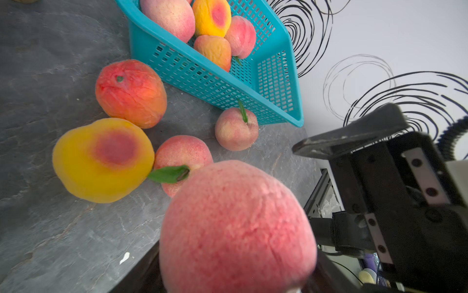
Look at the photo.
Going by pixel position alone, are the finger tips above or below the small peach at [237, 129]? below
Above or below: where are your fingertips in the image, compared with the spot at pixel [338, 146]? below
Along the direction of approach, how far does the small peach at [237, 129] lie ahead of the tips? 0.188 m
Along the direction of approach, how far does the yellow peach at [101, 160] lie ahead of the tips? 0.052 m
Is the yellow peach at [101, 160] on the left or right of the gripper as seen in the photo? left
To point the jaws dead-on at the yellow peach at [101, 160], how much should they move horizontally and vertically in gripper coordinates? 0.107 m left, 0.020 m up
